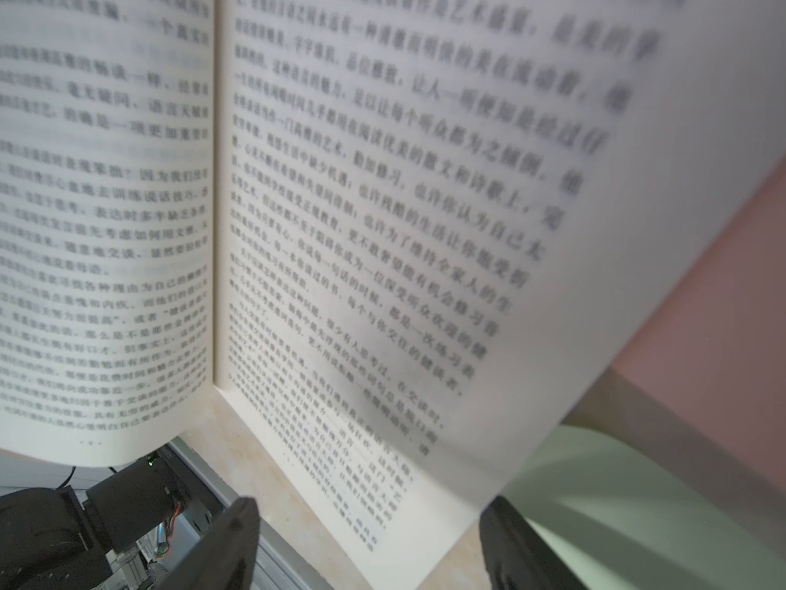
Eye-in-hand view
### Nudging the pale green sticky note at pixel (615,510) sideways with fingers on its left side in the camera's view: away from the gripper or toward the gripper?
away from the gripper

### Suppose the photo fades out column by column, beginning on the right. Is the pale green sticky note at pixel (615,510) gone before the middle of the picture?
yes

